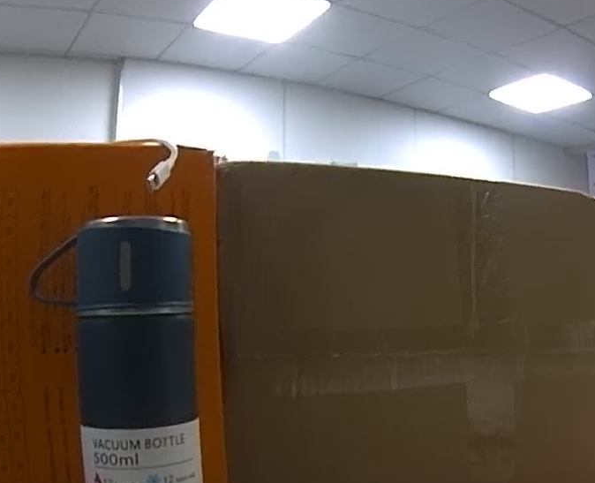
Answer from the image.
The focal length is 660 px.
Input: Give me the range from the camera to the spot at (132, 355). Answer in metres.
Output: 0.312
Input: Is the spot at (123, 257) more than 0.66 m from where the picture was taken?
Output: no
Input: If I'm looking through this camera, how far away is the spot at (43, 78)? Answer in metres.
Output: 3.820
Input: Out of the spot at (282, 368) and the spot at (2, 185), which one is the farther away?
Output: spot at (282, 368)
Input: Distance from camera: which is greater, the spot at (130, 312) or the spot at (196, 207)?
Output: spot at (196, 207)
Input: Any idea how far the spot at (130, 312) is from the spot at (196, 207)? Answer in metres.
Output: 0.114
